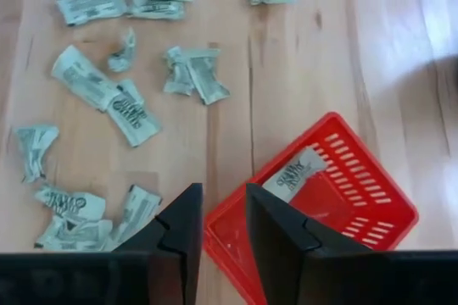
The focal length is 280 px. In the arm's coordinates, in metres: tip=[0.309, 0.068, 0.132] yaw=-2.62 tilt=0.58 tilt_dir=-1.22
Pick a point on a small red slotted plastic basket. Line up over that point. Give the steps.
Small red slotted plastic basket: pixel (351, 196)
Spot straight below the gripper: (198, 205)
Gap right in the picture ≈ 0.146 m
Gap up in the picture ≈ 0.009 m
Picture right, in the arm's axes = (cos(yaw), sin(yaw)) = (cos(-2.62), sin(-2.62)) = (-0.867, -0.498)
Picture up, in the arm's axes = (-sin(yaw), cos(yaw)) = (0.498, -0.867)
Move = gap right × picture right + gap up × picture up = 0.146 × (-0.867, -0.498) + 0.009 × (0.498, -0.867) = (-0.122, -0.081) m
New position = tip + move = (0.309, 0.068) + (-0.122, -0.081) = (0.187, -0.013) m
Length of the move = √((-0.122)² + (-0.081)²) = 0.146 m
Lined up before the move (within 0.02 m)? 0.146 ≥ 0.02, so no
